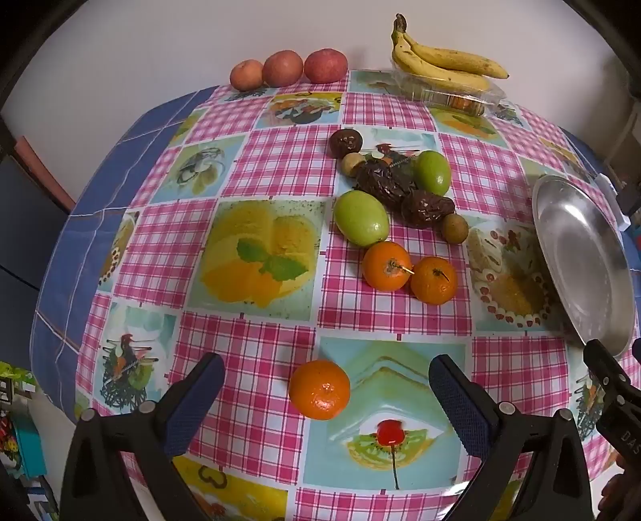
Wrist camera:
Question: Based on the photo, is the tangerine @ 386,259 too wide to grip with fingers that open to 2 centimeters? (yes/no)
Answer: yes

Question: If the tangerine is your reference, is the orange @ 319,386 up or down in this image?
Answer: down

Question: To reach the orange @ 319,386, which vertical direction in the picture must the green fruit @ 361,217 travel?
Answer: down

